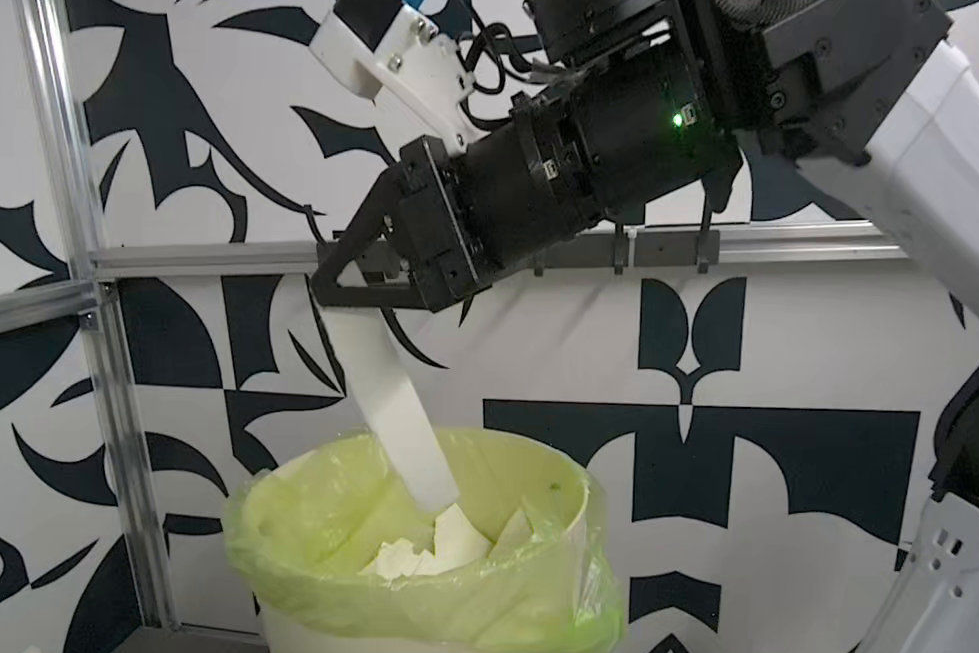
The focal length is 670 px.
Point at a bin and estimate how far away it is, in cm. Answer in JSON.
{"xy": [362, 636], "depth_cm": 41.3}
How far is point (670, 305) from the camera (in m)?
0.670
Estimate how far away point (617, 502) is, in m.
0.742
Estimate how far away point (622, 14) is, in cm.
25.7
